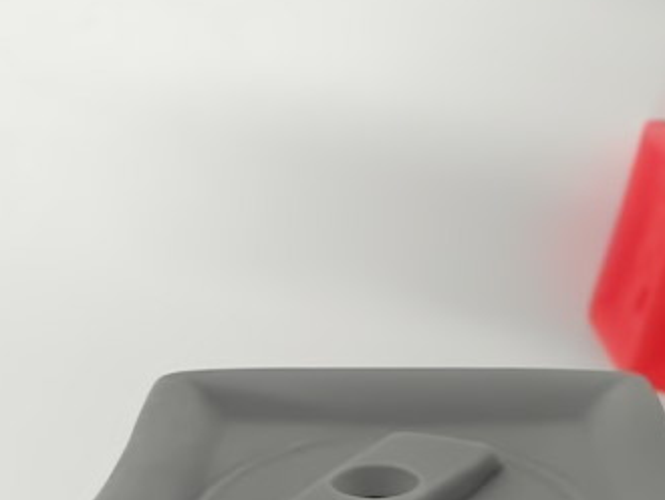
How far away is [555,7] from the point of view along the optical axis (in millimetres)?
253

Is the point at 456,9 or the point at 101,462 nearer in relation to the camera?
the point at 456,9

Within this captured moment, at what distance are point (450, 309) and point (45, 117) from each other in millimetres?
114

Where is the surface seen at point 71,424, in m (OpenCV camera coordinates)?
(-0.072, 0.048, 0.286)

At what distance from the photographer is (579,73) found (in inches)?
10.05

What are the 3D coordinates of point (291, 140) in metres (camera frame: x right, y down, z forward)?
(-0.010, -0.028, 0.265)

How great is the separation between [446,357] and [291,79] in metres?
0.08

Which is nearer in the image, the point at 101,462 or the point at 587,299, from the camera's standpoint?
the point at 587,299

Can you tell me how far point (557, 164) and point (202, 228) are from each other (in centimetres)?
9.3

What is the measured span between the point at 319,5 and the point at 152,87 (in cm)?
4.7

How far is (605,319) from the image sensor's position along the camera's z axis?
0.809 feet

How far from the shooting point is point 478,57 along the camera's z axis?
0.26 meters

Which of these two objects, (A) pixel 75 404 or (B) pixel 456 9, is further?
(A) pixel 75 404

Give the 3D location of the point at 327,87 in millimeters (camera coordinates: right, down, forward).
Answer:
(-1, -40, 261)

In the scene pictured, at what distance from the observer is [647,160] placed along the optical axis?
24.4 cm

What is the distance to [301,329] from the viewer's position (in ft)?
0.90

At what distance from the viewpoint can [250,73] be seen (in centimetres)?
26.2

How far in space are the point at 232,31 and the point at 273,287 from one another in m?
0.07

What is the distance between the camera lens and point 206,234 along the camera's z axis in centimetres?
27.2

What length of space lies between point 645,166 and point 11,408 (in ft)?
0.59

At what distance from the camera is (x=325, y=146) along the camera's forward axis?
26.4 centimetres
